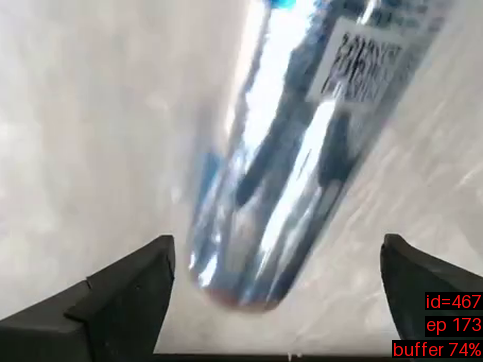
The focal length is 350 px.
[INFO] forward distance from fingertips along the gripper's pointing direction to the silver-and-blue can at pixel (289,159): 6.1 cm.
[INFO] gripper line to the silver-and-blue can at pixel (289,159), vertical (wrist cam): 1.5 cm up.
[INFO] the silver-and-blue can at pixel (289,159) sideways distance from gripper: 0.9 cm right.
